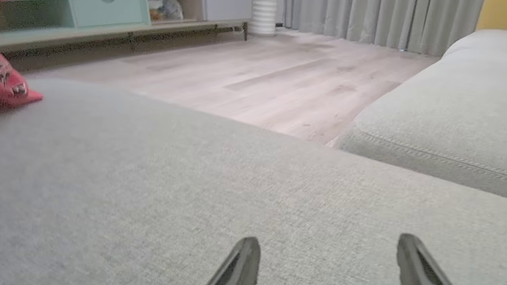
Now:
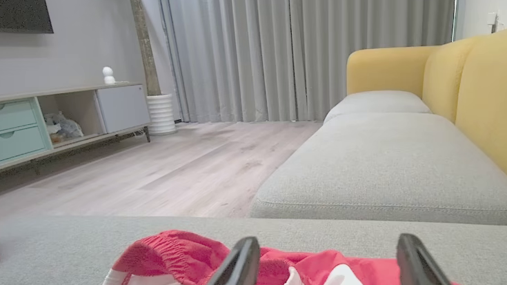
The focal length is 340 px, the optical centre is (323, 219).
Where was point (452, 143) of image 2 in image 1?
out of view
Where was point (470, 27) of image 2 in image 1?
out of view
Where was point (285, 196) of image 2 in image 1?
[396, 131]
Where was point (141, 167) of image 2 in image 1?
[231, 64]
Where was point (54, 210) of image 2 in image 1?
[137, 89]
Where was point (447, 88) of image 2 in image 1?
out of view
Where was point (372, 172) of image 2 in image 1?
out of view
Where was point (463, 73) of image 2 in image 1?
out of view
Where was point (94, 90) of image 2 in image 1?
out of view
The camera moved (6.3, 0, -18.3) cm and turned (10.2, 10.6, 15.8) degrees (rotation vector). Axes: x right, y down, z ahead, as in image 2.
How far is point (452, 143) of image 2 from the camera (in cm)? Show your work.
In image 1: out of view, so can't triangulate
Depth ≈ 95.4 cm
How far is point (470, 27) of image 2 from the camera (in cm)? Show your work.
In image 1: out of view, so can't triangulate
Depth ≈ 254.3 cm
